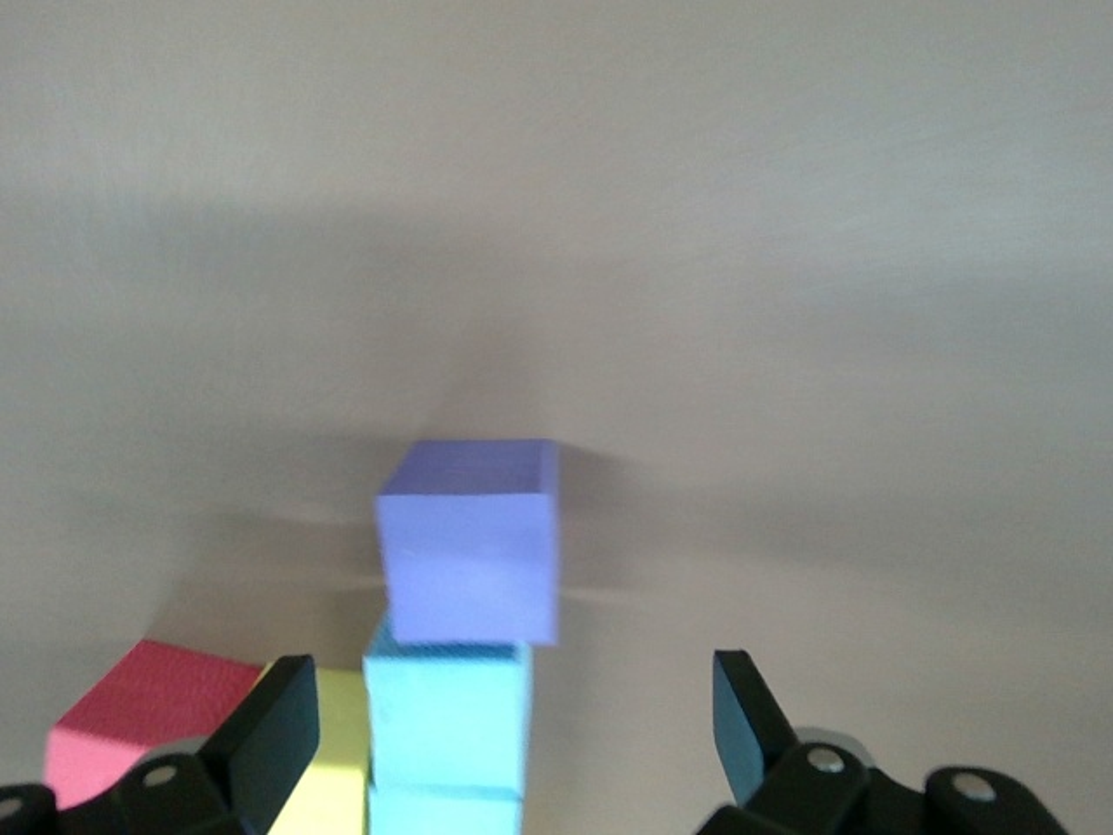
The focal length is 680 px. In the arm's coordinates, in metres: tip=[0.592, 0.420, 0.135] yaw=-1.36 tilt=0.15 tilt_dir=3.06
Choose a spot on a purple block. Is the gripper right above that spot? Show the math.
Purple block: at (472, 541)
Where the gripper would land: (535, 543)
Error right in the image ≈ -0.022 m
Error up in the image ≈ 0.002 m
Image right, in the arm's axes = (cos(yaw), sin(yaw)) = (cos(-1.36), sin(-1.36)) = (0.209, -0.978)
Image up, in the arm's axes = (-sin(yaw), cos(yaw)) = (0.978, 0.209)
Move = error right × image right + error up × image up = -0.022 × (0.209, -0.978) + 0.002 × (0.978, 0.209) = (-0.003, 0.022) m
Goal = tip + move = (0.592, 0.420) + (-0.003, 0.022) = (0.589, 0.442) m
Distance to move = √((-0.003)² + 0.022²) = 0.022 m
Lined up (within 0.02 m)? 0.022 ≥ 0.02, so no
